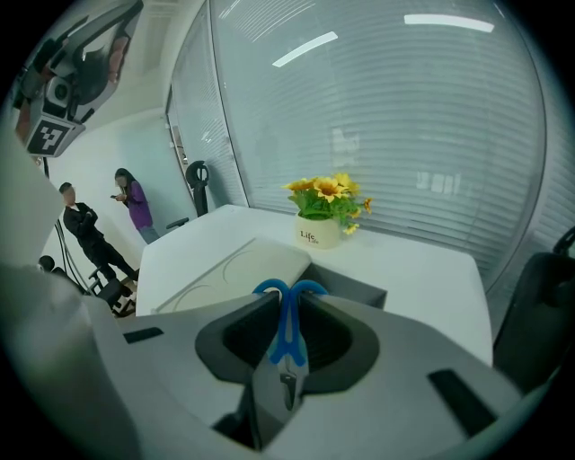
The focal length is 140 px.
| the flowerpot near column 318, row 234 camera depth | 305 mm |
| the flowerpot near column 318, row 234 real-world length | 104 mm |
